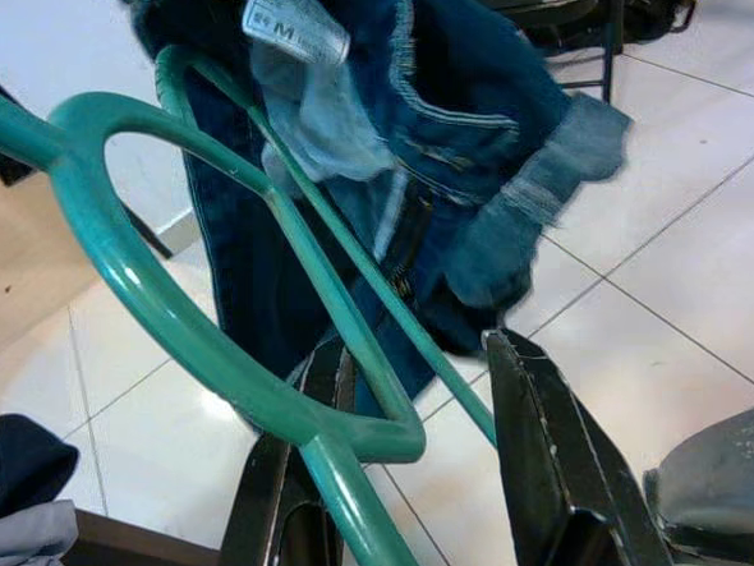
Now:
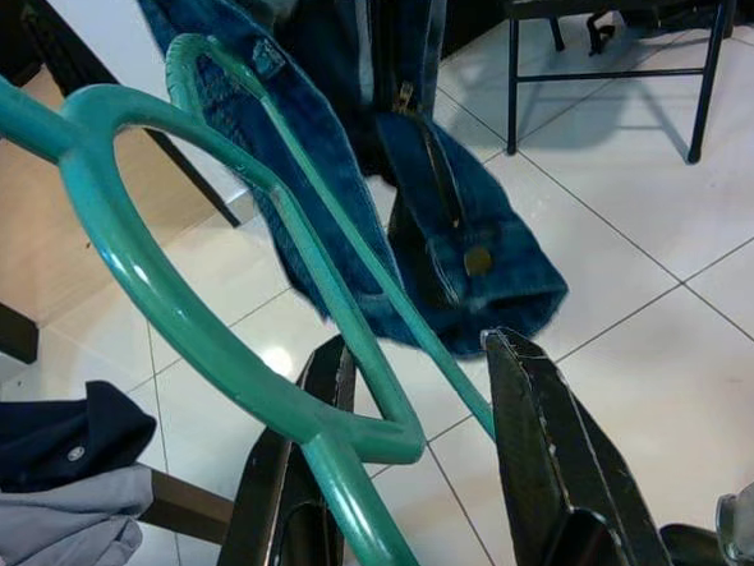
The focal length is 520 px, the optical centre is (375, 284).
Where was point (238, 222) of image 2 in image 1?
[170, 254]
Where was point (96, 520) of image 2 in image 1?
[11, 564]
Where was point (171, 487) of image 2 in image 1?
[103, 525]
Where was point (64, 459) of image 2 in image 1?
out of view
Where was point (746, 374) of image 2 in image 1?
[668, 357]
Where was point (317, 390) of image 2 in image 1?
on the gripper
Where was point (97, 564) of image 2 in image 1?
out of view
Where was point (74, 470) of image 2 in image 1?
out of view
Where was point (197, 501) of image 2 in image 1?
[133, 538]
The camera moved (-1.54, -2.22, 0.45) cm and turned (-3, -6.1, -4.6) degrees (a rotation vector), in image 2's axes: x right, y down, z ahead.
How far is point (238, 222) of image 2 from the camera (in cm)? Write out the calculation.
In image 1: (170, 254)
Lens distortion: small
Corrected for the turn = (170, 254) rotated by (3, 6.1, 4.6) degrees = (235, 214)
Shift in y = 214 − 222 = -8 px, too small to triangulate
Depth by eye ≈ 145.2 cm
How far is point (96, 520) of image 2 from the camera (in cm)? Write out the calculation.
In image 1: (11, 564)
Lens distortion: small
Corrected for the turn = (11, 564) rotated by (3, 6.1, 4.6) degrees = (77, 488)
Shift in y = 488 − 520 = -32 px
Pixels from centre = 488 − 284 = 204 px
Depth = (focal length × move down − pixels from centre × move ahead) ÷ shift = (520 × (-2.22) − 204 × 0.45) ÷ (-32) = (-1154.4 − 91.8) ÷ (-32) = -1246.2 ÷ (-32) = 38.9 cm
